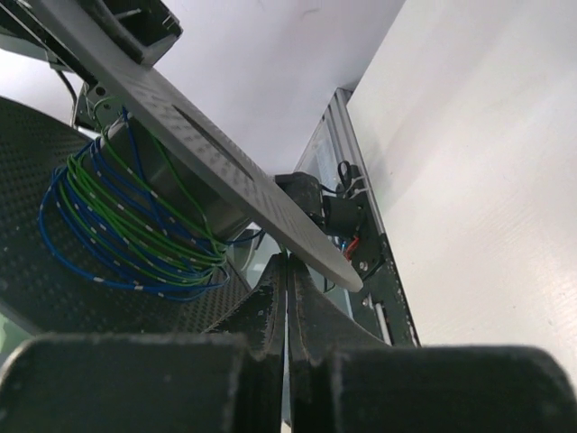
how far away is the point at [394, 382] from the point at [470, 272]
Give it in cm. roughly 41.7 centimetres
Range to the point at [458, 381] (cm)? roughly 3.1 centimetres
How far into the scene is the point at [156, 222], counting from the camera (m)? roughly 0.156 metres
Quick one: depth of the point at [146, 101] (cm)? roughly 10.4 centimetres
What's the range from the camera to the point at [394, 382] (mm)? roughly 31 millimetres
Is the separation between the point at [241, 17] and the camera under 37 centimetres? no
